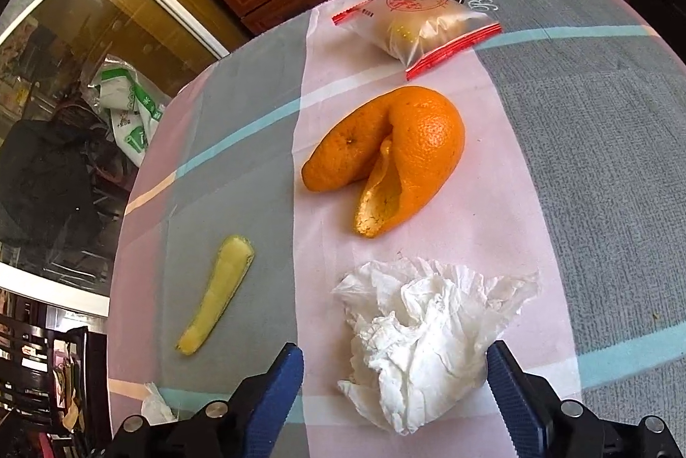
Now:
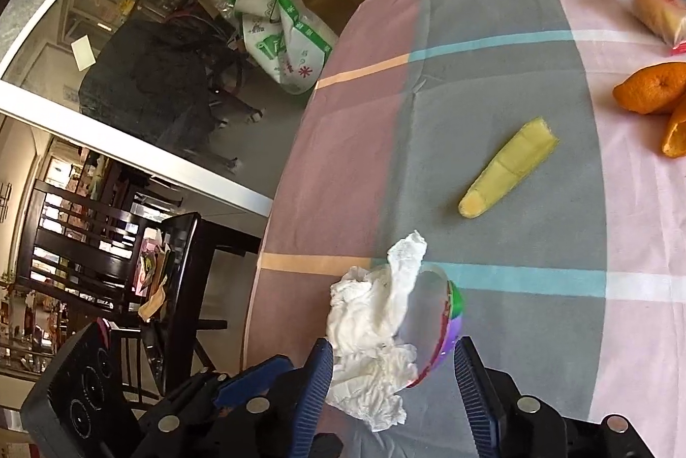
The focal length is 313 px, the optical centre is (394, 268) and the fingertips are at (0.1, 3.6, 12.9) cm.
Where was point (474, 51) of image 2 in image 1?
[214, 158]
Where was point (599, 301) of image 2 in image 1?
[300, 428]
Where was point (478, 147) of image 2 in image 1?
[201, 275]
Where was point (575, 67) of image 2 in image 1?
[284, 151]
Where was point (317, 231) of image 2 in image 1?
[128, 362]
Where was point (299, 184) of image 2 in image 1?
[115, 319]
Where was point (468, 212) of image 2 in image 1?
[186, 350]
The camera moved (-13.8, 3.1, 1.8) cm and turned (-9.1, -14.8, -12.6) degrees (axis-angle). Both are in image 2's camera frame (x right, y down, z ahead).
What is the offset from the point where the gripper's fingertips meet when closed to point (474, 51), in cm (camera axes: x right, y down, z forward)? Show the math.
Same point in image 1: (214, 158)
Lens distortion: too large to triangulate
Depth by eye ≈ 21.9 cm
Right of the camera ≈ 7.0 cm
Down from the camera ≈ -18.9 cm
From the fingertips = (right, down, depth) − fingertips = (7.0, -18.9, 21.9) − (0.1, 3.6, 12.9) = (6.9, -22.5, 9.0) cm
Between the fingers? no
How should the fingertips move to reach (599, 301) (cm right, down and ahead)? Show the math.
Same point in image 1: (300, 428)
Lens distortion: too large to triangulate
Depth by eye ≈ 14.6 cm
Right of the camera ≈ 11.4 cm
Down from the camera ≈ 1.8 cm
From the fingertips = (right, down, depth) − fingertips = (11.4, 1.8, 14.6) − (0.1, 3.6, 12.9) = (11.3, -1.8, 1.7) cm
Between the fingers? no
